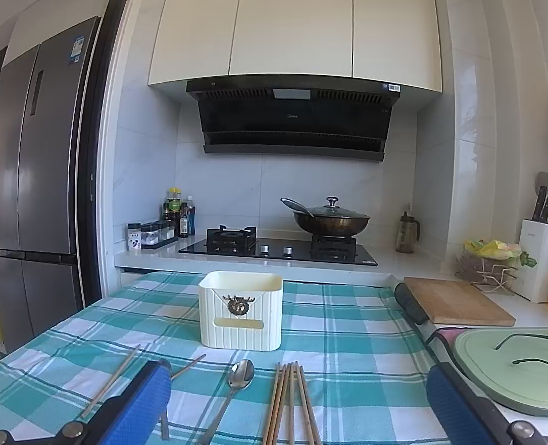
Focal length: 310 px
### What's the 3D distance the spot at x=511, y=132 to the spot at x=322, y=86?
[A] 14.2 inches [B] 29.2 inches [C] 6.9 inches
[B]

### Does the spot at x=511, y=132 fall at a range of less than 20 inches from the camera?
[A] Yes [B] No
[B]

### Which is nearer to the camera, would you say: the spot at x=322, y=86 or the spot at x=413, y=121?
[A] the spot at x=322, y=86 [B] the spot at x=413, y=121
[A]

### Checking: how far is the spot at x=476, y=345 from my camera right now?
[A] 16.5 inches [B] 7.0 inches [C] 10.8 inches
[A]

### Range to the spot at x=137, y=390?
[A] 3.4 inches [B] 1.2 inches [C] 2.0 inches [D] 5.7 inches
[A]

